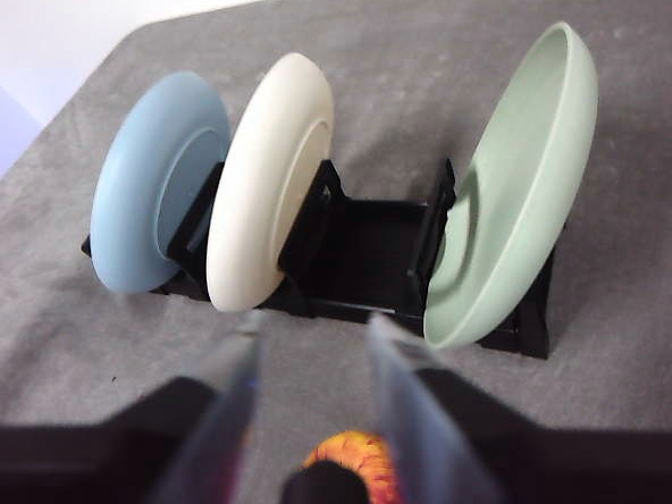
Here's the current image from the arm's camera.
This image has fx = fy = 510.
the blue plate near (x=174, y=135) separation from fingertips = 30 cm
